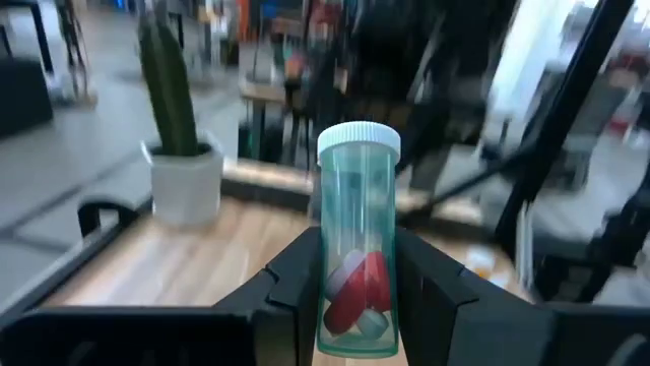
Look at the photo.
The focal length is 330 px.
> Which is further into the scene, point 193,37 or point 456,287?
Point 193,37
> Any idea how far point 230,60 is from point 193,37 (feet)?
2 ft
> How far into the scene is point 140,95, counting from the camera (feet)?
14 ft
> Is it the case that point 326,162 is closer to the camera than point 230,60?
Yes
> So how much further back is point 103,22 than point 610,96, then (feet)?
11 ft
